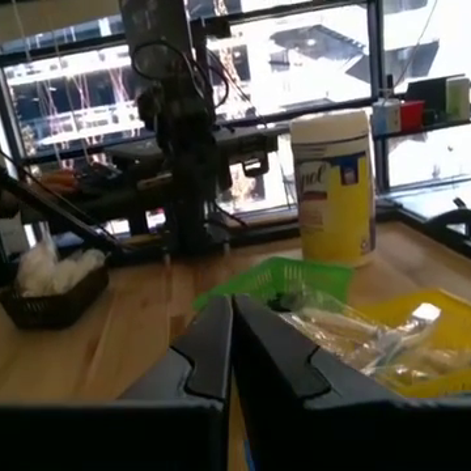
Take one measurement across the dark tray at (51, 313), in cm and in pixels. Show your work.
True size ≈ 12.9 cm
Edge pixels: (9, 315), (100, 293)
Apparent size = √((100 − 9)² + (315 − 293)²) = 94 px
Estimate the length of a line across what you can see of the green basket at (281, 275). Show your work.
True size ≈ 14.6 cm
Edge pixels: (217, 285), (351, 278)
Apparent size = √((351 − 217)² + (285 − 278)²) = 134 px
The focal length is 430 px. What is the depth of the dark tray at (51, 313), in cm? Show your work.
Distance from the camera = focal length × true size / apparent size = 430 × 12.9 / 94 = 59.0 cm
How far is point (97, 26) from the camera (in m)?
3.096
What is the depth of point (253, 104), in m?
3.485
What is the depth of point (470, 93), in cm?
218.4
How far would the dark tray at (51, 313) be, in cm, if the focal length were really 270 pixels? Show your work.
Distance from the camera = focal length × true size / apparent size = 270 × 12.9 / 94 = 37.1 cm
